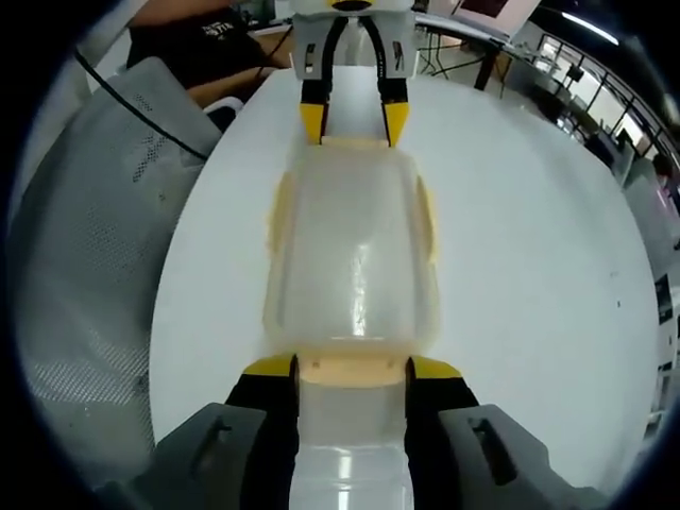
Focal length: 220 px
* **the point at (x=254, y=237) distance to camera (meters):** 0.164
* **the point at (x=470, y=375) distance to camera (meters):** 0.126
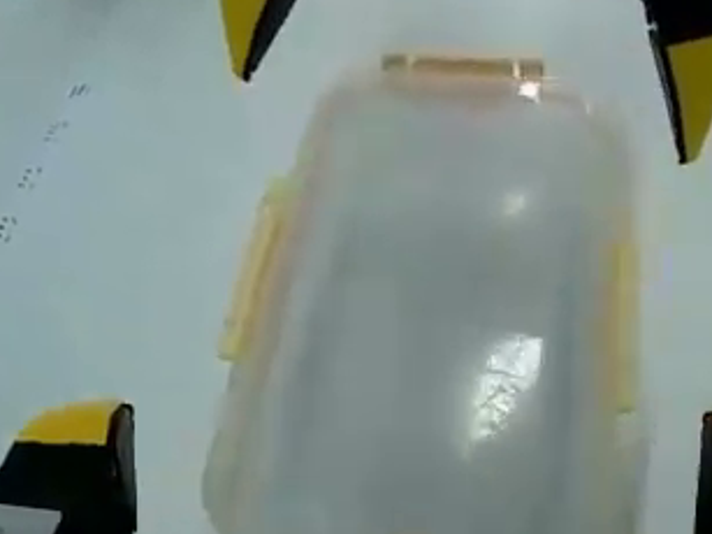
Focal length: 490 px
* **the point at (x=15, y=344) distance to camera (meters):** 0.250
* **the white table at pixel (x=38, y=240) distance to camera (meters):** 0.280
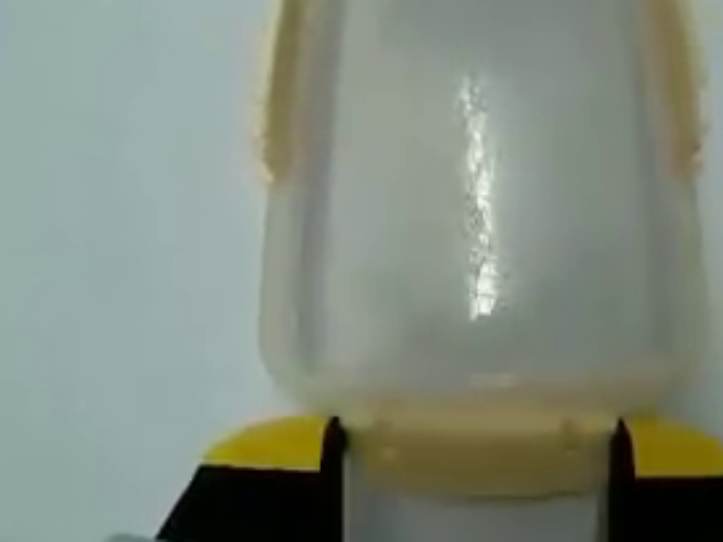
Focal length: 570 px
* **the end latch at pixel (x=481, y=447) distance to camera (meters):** 0.124
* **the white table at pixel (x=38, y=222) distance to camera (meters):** 0.190
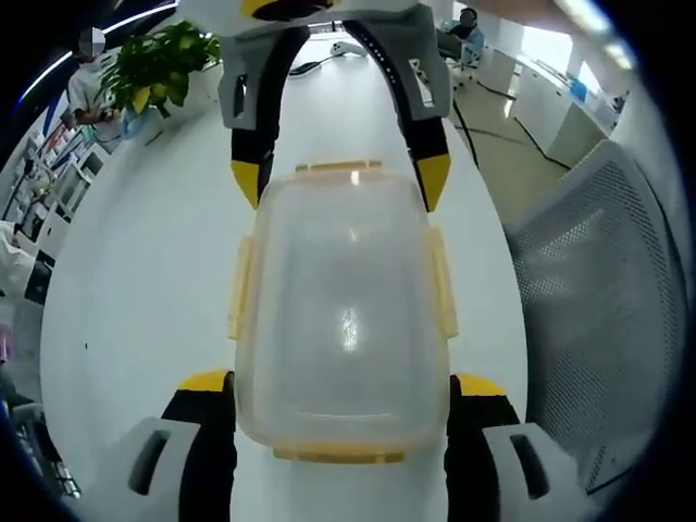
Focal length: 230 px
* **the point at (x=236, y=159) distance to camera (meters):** 0.118
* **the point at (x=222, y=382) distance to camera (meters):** 0.087
